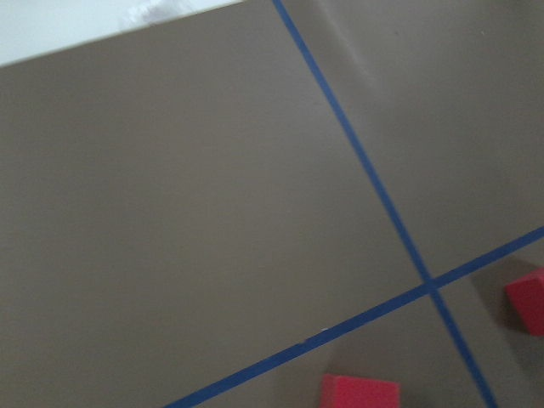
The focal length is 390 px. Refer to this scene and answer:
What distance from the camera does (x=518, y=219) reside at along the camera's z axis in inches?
16.29

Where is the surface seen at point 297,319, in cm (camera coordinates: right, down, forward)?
(2.4, 10.3, 35.9)

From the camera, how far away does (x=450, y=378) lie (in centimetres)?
35.3

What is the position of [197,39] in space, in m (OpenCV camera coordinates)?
(-0.085, -0.190, 0.451)

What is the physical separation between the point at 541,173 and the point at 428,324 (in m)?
0.221

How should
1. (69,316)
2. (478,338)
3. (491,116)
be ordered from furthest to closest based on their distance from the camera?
(491,116) > (478,338) > (69,316)

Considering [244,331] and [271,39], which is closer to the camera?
[244,331]

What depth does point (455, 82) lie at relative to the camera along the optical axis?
0.466m

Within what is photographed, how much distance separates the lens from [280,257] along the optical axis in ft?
1.236

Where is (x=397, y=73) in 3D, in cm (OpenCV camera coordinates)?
(14.7, -15.5, 46.2)

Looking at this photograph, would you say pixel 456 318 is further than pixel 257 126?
No

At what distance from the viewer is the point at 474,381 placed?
354 mm

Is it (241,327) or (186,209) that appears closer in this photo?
(241,327)

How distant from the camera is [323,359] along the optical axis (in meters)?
0.349

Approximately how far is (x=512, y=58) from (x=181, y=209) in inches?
17.38

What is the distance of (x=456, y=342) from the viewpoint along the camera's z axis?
1.196 ft

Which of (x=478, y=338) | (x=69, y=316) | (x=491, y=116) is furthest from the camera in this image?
(x=491, y=116)

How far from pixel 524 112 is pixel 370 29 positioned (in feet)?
0.676

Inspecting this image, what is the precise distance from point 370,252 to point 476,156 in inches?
6.71

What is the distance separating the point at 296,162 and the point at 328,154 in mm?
37

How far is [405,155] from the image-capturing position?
0.426 metres

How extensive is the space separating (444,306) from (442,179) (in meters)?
0.133

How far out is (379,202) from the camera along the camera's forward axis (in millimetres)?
405
